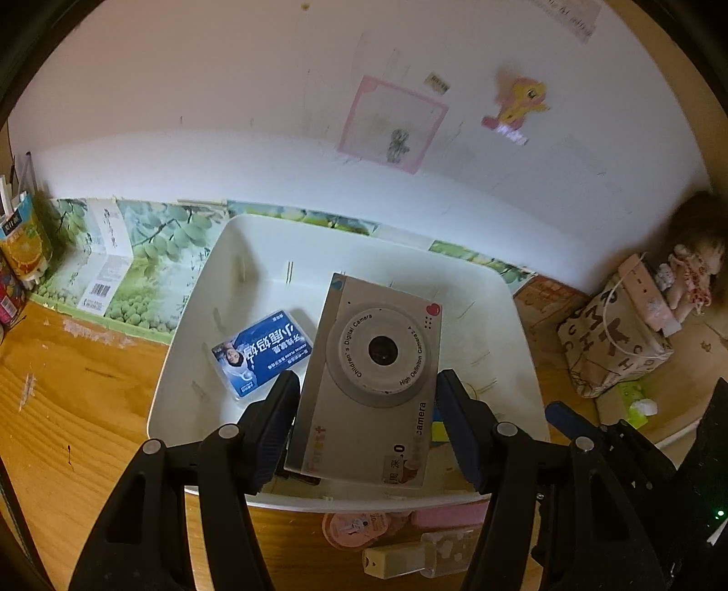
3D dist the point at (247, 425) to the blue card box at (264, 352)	154 millimeters
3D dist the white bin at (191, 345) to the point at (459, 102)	279 millimeters
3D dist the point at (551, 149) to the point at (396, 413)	259 millimeters
